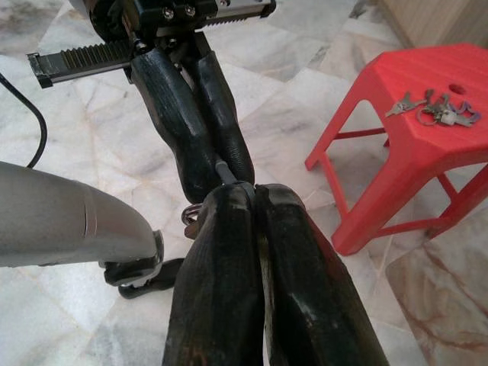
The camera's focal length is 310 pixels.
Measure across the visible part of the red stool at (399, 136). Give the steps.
True size ~ 43.8 cm
Edges: (390, 52), (409, 229)
Size in pixels = sqrt((409 - 390)**2 + (229 - 52)**2) = 178 px
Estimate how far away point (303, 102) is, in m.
1.15
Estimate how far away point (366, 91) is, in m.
0.66
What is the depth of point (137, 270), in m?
0.48
